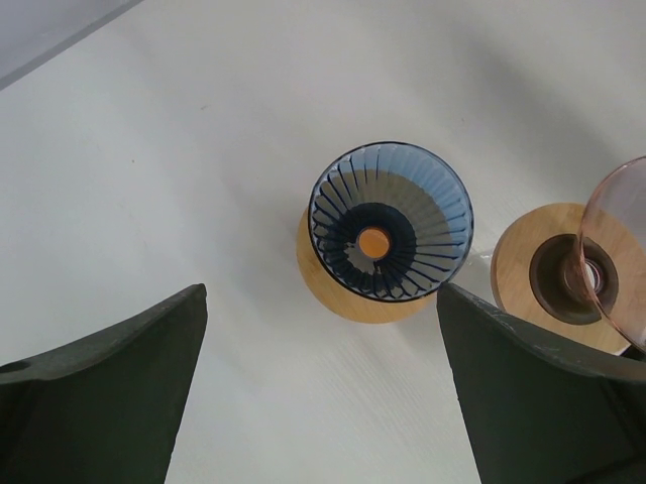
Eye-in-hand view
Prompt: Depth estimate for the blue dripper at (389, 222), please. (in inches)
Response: about 11.6 in

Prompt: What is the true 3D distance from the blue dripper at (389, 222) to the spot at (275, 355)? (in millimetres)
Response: about 214 mm

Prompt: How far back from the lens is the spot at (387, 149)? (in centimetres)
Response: about 23.8 cm

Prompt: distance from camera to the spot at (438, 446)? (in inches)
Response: about 16.1 in

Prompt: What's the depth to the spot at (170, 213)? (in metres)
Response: about 0.454 m

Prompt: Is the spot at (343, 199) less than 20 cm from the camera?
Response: no

